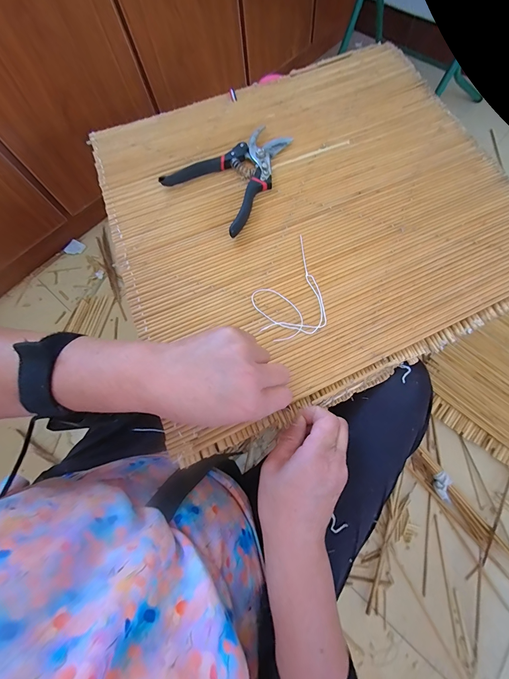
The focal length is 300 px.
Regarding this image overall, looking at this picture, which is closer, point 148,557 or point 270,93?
point 148,557

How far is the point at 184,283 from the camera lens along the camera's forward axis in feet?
1.21

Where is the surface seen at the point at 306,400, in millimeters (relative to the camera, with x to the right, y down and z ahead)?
(58, 61, 314)

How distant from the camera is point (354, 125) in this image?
42.2 centimetres

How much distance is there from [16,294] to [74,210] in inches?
10.82

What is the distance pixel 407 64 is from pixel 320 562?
2.310 feet

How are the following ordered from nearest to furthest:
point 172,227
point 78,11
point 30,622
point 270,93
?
point 30,622 → point 172,227 → point 270,93 → point 78,11

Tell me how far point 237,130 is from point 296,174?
128 mm

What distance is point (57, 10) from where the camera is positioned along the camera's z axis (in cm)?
55.1

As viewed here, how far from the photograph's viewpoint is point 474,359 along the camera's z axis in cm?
71.2

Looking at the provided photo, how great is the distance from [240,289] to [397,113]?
391mm

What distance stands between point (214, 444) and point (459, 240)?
1.249ft

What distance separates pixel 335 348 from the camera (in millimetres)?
324

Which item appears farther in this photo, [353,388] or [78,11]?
[78,11]

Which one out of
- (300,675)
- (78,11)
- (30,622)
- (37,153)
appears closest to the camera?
(30,622)

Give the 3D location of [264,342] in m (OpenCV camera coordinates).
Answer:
(0.015, 0.000, 0.335)

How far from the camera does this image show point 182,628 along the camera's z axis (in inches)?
9.51

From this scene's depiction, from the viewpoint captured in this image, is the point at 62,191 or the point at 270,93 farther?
the point at 62,191

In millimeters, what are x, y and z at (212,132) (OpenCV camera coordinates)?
(-63, -328, 442)

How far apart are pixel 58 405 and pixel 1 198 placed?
0.70 m

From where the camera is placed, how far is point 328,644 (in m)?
0.24

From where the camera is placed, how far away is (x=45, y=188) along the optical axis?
76.0 cm

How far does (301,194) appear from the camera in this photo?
1.296 ft
